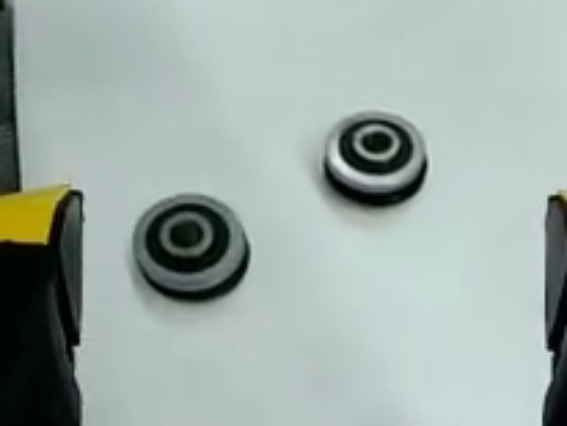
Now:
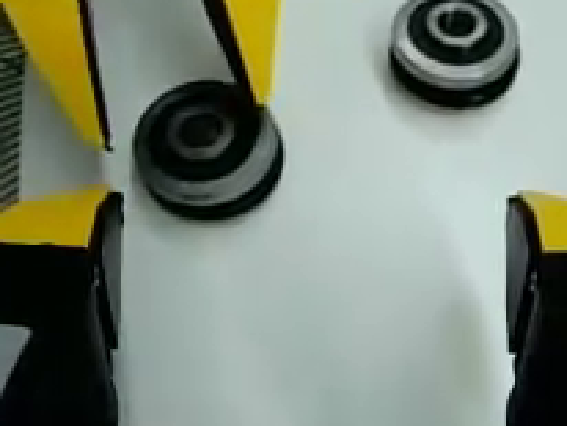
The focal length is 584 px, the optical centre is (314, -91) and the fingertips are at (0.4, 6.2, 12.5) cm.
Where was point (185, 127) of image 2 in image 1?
[174, 231]
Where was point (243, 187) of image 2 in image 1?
[219, 277]
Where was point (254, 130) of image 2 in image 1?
[226, 232]
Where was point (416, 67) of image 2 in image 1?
[346, 177]
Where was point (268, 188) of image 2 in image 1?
[238, 277]
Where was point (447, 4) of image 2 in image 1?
[368, 127]
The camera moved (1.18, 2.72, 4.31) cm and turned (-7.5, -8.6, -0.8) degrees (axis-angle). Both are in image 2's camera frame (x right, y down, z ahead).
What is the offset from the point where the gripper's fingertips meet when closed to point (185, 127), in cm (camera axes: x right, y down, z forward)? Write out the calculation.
In image 1: (174, 231)
Lens distortion: too large to triangulate
Depth ≈ 15.6 cm
Right of the camera ≈ -3.7 cm
Down from the camera ≈ 6.3 cm
From the fingertips = (right, down, depth) - fingertips = (-3.7, 6.3, 15.6) - (0.4, 6.2, 12.5) = (-4.1, 0.1, 3.1) cm
Would closing now pinch that exact spot? no
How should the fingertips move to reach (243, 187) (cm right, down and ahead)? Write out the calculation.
In image 1: (219, 277)
Lens distortion: too large to triangulate
Depth ≈ 14.3 cm
Right of the camera ≈ -1.9 cm
Down from the camera ≈ 7.5 cm
From the fingertips = (right, down, depth) - fingertips = (-1.9, 7.5, 14.3) - (0.4, 6.2, 12.5) = (-2.3, 1.3, 1.8) cm
Would closing now pinch that exact spot? no
